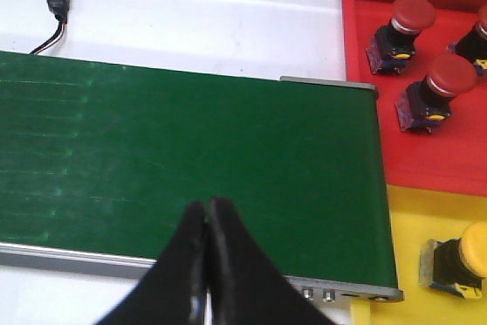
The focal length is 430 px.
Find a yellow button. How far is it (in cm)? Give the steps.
Pixel: (474, 244)
Endpoints: (474, 223), (474, 273)
Size in pixels = 273 − 223 = 50 px
True size ≈ 3.1 cm
Distance from the camera = focal length × true size / size in pixels = 430 × 3.1 / 50 = 26.7 cm
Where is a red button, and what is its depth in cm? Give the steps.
Pixel: (414, 12)
Endpoints: (393, 13), (435, 13)
Size in pixels = 435 − 393 = 42 px
True size ≈ 3.5 cm
Distance from the camera = focal length × true size / size in pixels = 430 × 3.5 / 42 = 35.8 cm
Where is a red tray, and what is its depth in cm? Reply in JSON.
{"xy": [447, 161], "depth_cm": 38.5}
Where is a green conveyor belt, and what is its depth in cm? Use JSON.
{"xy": [63, 153], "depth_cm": 30.2}
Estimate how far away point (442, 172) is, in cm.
38.0
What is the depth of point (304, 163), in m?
0.31
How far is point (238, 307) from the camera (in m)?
0.07
